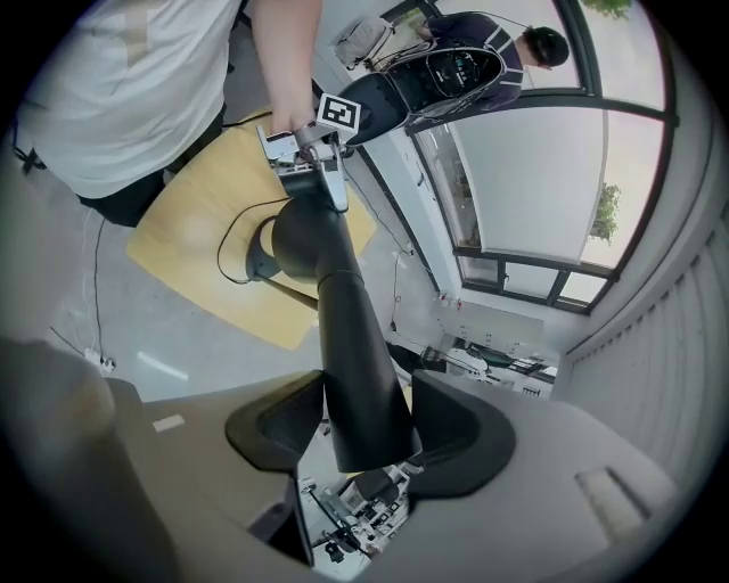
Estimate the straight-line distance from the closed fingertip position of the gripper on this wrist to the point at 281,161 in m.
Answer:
0.288

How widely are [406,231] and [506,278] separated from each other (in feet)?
5.464

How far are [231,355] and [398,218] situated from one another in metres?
2.119

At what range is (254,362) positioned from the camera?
1.163 meters

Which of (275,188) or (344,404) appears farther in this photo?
(275,188)

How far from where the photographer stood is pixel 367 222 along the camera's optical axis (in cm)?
70.1

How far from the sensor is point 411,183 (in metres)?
1.469

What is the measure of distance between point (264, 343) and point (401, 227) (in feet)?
6.168

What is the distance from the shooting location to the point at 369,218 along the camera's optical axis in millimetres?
704

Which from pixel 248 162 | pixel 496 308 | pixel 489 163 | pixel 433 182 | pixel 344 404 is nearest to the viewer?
pixel 344 404

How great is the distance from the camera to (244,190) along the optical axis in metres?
0.382

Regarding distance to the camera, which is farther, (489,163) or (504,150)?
(489,163)

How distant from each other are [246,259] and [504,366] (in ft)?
15.320

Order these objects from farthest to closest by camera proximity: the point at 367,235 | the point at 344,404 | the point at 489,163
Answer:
1. the point at 489,163
2. the point at 367,235
3. the point at 344,404

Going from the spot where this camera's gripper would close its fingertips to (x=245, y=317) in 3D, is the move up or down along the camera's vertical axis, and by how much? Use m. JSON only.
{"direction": "down", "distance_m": 0.039}

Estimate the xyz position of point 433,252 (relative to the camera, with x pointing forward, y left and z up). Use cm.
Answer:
(216.4, -88.4, 45.5)

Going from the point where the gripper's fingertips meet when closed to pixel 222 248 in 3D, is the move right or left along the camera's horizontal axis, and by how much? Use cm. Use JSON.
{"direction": "left", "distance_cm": 38.0}

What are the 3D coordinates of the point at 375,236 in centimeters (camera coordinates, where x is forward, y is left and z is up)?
(176.5, -9.4, 52.9)

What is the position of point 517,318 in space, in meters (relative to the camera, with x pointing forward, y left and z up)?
(2.086, -2.283, -0.478)

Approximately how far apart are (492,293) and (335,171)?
10.261 feet

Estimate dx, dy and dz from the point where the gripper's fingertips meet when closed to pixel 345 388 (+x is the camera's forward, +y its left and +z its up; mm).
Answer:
(-30, 3, 3)

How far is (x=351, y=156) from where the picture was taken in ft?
4.562

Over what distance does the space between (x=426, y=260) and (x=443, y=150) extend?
55.78 inches

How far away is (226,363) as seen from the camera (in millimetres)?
1011

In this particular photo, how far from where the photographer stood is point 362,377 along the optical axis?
7.9cm

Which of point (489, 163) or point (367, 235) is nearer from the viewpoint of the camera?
point (367, 235)

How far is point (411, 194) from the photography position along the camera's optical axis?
157.3cm
